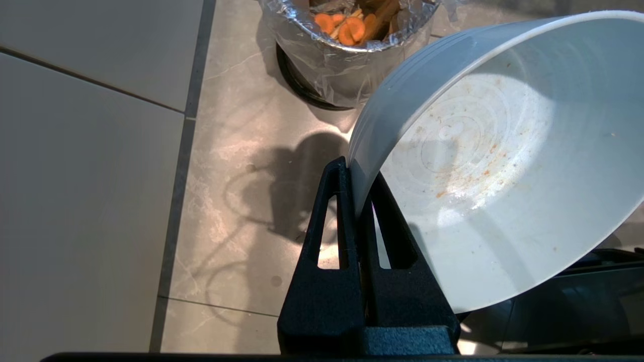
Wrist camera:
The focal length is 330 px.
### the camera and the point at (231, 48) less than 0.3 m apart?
No.

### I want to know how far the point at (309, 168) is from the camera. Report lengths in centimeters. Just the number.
64.5

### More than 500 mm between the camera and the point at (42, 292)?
No.

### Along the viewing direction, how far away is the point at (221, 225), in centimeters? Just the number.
64.4

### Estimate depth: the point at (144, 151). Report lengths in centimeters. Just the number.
41.6

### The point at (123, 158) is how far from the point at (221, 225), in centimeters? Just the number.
29.4

